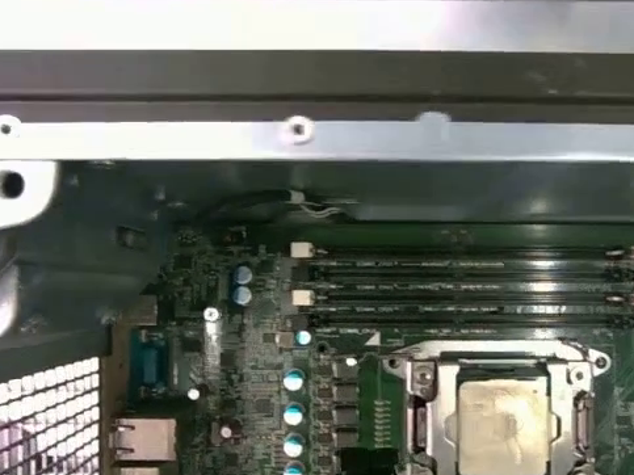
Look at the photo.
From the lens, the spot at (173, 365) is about 23.3 centimeters away.
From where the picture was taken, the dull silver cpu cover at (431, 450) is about 22.0 centimeters away.
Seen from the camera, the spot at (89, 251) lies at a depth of 13.6 centimeters.
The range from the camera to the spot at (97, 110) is 9.1 centimeters.
